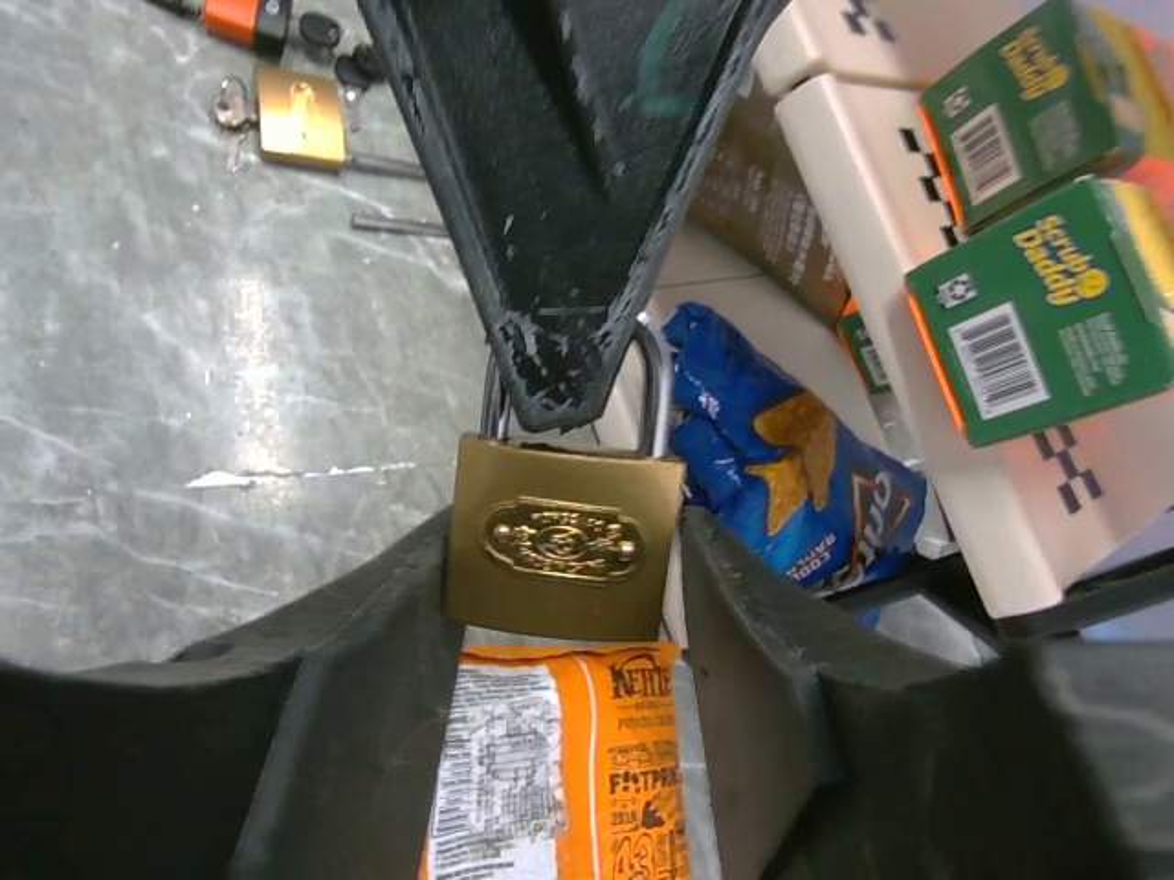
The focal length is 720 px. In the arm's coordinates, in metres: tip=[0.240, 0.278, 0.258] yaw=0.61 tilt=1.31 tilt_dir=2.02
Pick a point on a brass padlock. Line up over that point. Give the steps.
Brass padlock: at (564, 532)
Going straight down, the gripper lands at: (574, 525)
Gap right in the image ≈ -0.017 m
Gap up in the image ≈ -0.010 m
Image right, in the arm's axes = (cos(yaw), sin(yaw)) = (cos(0.61), sin(0.61)) = (0.820, 0.573)
Image up, in the arm's axes = (-sin(yaw), cos(yaw)) = (-0.573, 0.820)
Move = gap right × image right + gap up × image up = -0.017 × (0.820, 0.573) + (-0.010) × (-0.573, 0.820) = (-0.008, -0.018) m
Target = tip + move = (0.240, 0.278) + (-0.008, -0.018) = (0.232, 0.260) m
Distance to move = √((-0.008)² + (-0.018)²) = 0.01970 m
Lined up already (within 0.02 m)? 0.01970 < 0.02, so yes
